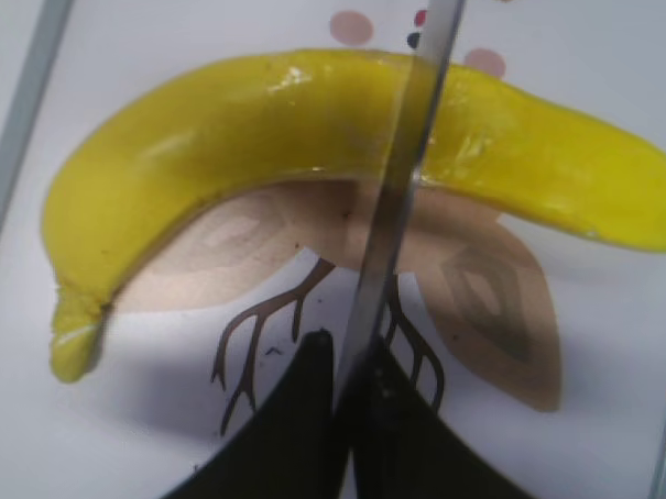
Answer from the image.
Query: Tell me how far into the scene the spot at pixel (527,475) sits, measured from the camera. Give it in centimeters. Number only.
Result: 17.0
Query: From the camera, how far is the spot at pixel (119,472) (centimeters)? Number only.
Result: 15.8
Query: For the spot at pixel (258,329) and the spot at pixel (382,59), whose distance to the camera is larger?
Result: spot at pixel (258,329)
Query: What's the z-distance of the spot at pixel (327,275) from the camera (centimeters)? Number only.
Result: 16.1
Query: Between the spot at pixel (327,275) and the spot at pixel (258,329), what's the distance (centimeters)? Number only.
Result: 2.6
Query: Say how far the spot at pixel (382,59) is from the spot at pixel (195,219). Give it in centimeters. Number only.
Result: 6.9
